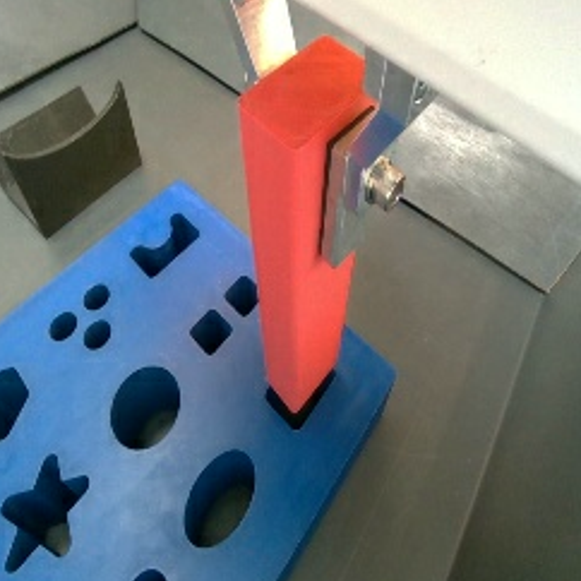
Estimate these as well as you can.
(1) At what distance from the camera does the spot at pixel <106, 421> appear?
[a] 47 cm
[b] 23 cm
Solution: [b]
(2) When you look at this photo, can you tell me which of the two, the spot at pixel <296, 517> or the spot at pixel <210, 327>, is positioned farther away from the camera that took it?
[a] the spot at pixel <210, 327>
[b] the spot at pixel <296, 517>
Solution: [a]
(3) what depth is the spot at pixel <313, 378> at
[a] 2 cm
[b] 22 cm
[c] 5 cm
[d] 10 cm
Solution: [b]
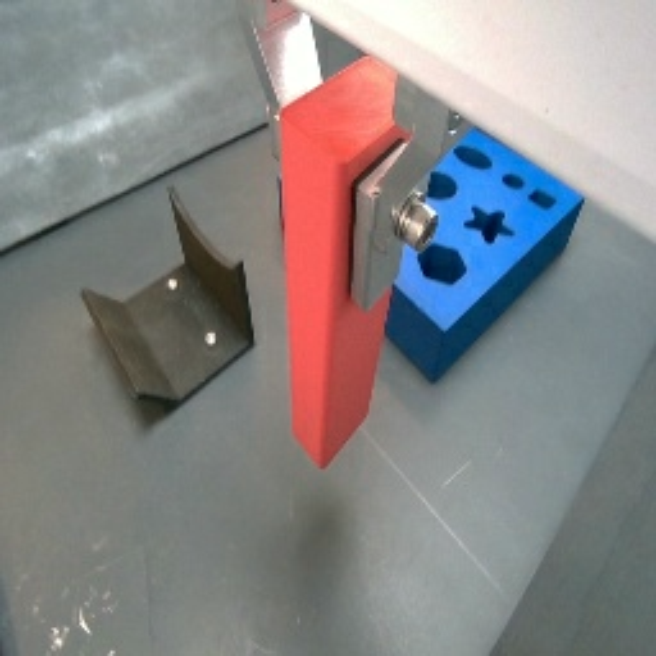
(4) At what distance from the camera does the spot at pixel <334, 285> appear?
[a] 14 cm
[b] 23 cm
Solution: [a]
(5) When you look at this photo, can you tell me which of the two, the spot at pixel <301, 67> or the spot at pixel <418, 534>, is positioned farther away from the camera that took it?
[a] the spot at pixel <418, 534>
[b] the spot at pixel <301, 67>
Solution: [a]
(6) what depth is the spot at pixel <254, 126> at
[a] 59 cm
[b] 41 cm
[c] 121 cm
[d] 85 cm
Solution: [a]
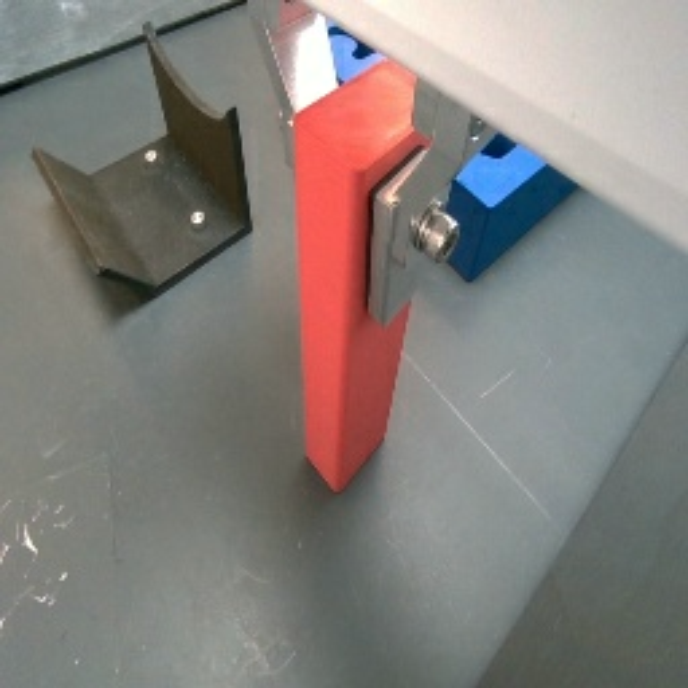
(7) At what distance from the camera does the spot at pixel <208, 460> appear?
[a] 7 cm
[b] 23 cm
[c] 13 cm
[d] 4 cm
Solution: [b]
(8) When you look at this photo, can you tell me which of the two, the spot at pixel <186, 130> or the spot at pixel <530, 452>, is positioned farther away from the camera that took it?
[a] the spot at pixel <530, 452>
[b] the spot at pixel <186, 130>
Solution: [b]
(9) what depth is the spot at pixel <205, 495> at
[a] 66 cm
[b] 38 cm
[c] 22 cm
Solution: [c]
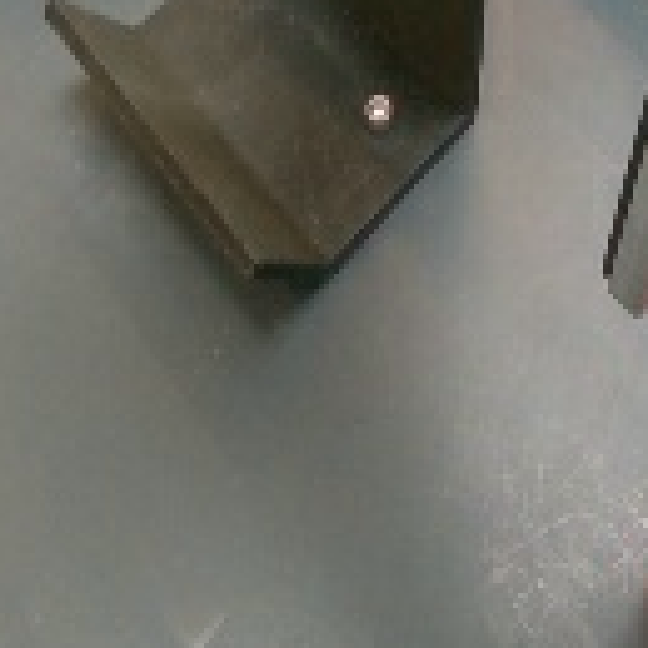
(10) At what distance from the camera does the spot at pixel <276, 580> appear?
[a] 50 cm
[b] 6 cm
[c] 24 cm
[d] 12 cm
Solution: [c]
(11) When you look at this photo, can you tell me which of the two, the spot at pixel <396, 186> or the spot at pixel <102, 640>, is positioned farther away from the camera that took it?
[a] the spot at pixel <102, 640>
[b] the spot at pixel <396, 186>
Solution: [b]
(12) what depth is the spot at pixel <555, 525> at
[a] 24 cm
[b] 13 cm
[c] 44 cm
[d] 7 cm
Solution: [a]
